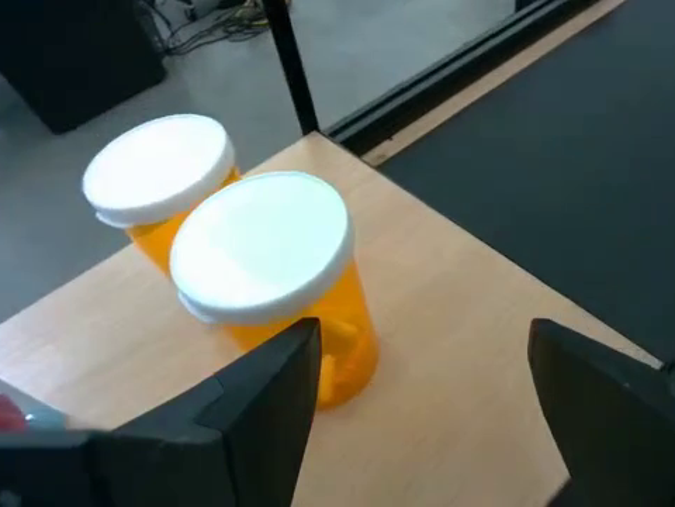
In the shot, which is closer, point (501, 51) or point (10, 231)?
point (501, 51)

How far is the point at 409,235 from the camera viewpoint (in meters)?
0.188

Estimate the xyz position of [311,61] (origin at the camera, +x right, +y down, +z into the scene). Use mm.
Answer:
(-115, -897, 2155)

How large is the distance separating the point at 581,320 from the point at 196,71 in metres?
2.524

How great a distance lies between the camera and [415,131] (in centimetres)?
30.5

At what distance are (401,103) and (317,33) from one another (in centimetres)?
225.6

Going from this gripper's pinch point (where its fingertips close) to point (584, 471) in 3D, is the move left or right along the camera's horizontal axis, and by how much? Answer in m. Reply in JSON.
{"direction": "right", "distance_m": 0.023}

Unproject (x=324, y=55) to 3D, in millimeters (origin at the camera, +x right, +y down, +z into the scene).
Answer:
(-57, -927, 2156)

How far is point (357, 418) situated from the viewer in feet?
0.475

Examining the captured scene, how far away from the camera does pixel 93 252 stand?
1692mm

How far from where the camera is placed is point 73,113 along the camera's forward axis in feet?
7.408

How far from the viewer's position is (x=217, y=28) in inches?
102.67

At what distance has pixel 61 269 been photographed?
5.501ft

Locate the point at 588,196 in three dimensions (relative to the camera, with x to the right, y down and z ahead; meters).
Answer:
(0.138, -0.031, 0.237)

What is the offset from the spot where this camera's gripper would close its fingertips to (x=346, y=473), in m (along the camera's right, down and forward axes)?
(-0.019, 0.045, 0.027)

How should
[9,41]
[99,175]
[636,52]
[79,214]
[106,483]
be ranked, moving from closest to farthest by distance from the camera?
1. [106,483]
2. [99,175]
3. [636,52]
4. [79,214]
5. [9,41]

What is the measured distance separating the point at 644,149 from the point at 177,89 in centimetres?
235.7

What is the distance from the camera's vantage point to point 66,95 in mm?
2222

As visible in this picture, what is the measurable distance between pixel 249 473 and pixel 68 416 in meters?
0.138

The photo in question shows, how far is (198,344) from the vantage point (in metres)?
0.178

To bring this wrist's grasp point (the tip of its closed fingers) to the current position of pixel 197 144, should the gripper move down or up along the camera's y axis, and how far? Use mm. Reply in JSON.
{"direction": "up", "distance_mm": 53}

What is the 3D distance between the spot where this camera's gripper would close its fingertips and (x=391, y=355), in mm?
50

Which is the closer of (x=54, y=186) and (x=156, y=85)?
(x=54, y=186)

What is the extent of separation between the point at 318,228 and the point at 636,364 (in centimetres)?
7.1

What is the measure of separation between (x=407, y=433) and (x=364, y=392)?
0.020 meters

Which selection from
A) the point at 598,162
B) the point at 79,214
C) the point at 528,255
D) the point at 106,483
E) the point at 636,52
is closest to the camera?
the point at 106,483

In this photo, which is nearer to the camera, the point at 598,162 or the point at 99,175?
the point at 99,175
